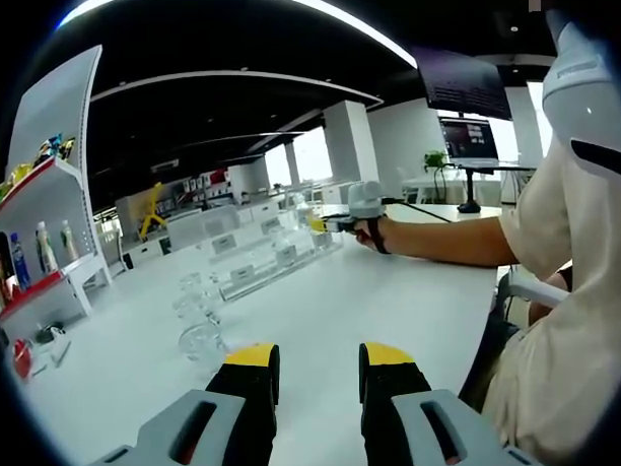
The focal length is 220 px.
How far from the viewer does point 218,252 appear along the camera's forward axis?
41.7cm

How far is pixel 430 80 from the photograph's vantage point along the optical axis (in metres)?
0.646

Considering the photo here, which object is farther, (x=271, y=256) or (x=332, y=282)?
(x=271, y=256)

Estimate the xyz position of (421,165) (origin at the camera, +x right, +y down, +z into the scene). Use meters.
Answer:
(2.639, -1.628, 4.455)

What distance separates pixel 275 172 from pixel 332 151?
63.11 inches

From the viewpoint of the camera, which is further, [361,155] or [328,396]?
[361,155]

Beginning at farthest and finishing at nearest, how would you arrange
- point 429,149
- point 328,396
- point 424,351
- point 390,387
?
point 429,149 > point 424,351 > point 328,396 > point 390,387

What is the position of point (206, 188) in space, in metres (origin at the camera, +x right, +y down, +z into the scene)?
(-2.681, -1.162, 4.978)

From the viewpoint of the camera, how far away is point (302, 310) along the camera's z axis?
314mm

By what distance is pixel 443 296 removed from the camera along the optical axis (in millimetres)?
255

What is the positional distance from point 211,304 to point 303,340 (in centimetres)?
23.0

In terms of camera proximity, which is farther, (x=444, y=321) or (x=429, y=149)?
(x=429, y=149)

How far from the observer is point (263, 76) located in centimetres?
258.2

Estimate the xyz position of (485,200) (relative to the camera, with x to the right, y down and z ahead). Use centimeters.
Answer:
(165.5, -32.8, 151.4)

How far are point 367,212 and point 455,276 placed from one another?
211 millimetres

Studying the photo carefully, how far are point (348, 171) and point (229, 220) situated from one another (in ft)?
12.593

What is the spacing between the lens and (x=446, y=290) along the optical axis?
10.47 inches

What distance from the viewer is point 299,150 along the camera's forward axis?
5.365 meters

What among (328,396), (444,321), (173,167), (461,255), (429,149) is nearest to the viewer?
(328,396)

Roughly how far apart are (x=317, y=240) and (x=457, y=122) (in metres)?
0.940

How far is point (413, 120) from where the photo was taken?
422.0 centimetres

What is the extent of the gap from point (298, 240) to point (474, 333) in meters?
0.408

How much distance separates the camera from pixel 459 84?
62.8 cm
